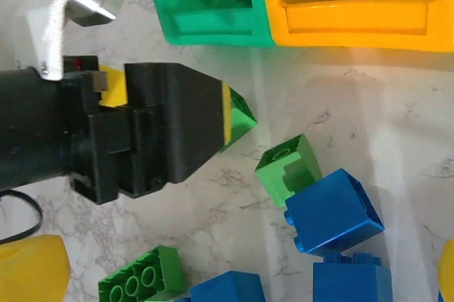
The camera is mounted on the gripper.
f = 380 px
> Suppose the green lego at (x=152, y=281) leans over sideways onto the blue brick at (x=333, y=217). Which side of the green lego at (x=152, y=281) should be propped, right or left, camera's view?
right
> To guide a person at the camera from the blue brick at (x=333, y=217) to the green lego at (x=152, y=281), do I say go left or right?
left
